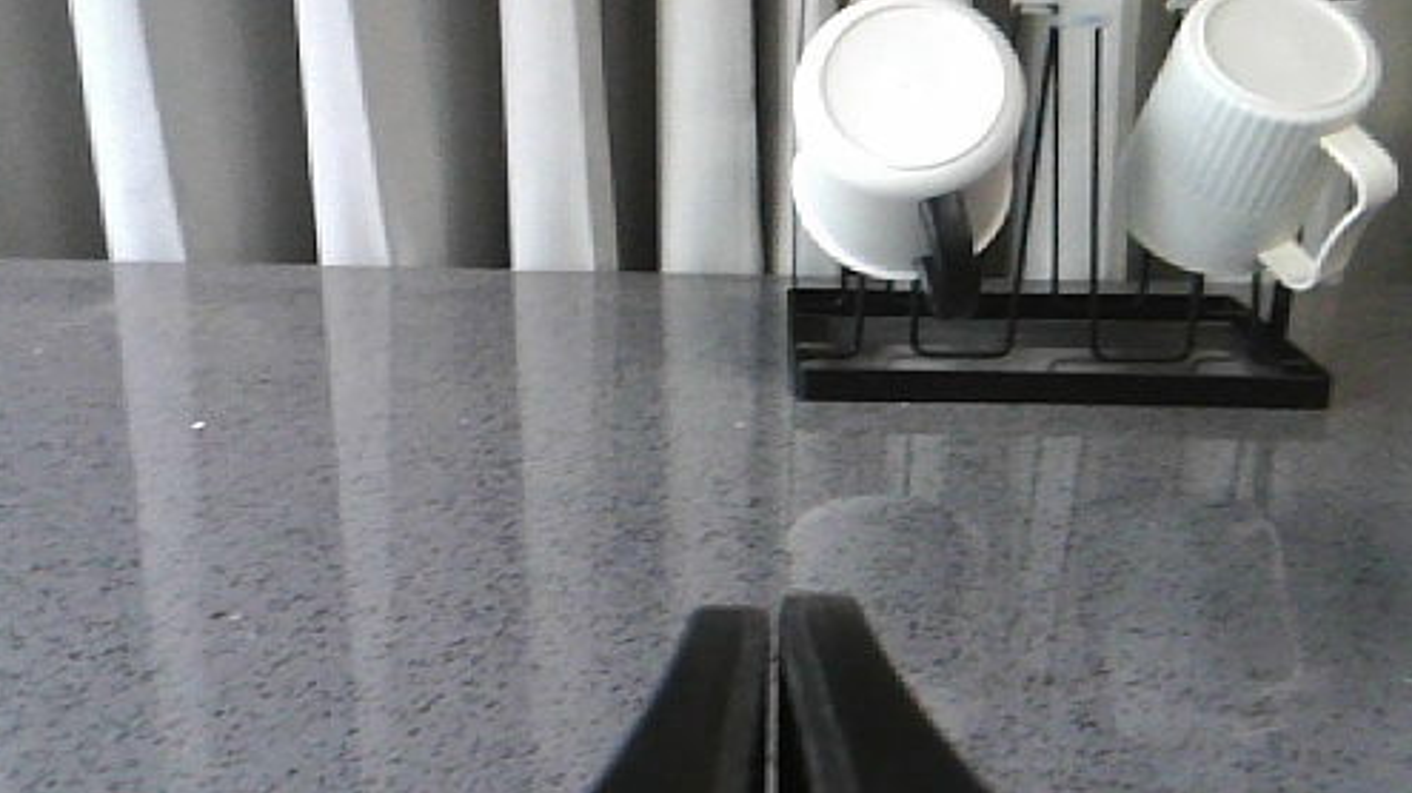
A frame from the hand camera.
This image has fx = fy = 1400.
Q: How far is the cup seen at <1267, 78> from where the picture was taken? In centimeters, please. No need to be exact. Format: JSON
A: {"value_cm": 52}
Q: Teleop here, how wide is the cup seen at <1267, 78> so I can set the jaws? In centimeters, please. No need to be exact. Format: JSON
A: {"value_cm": 10}
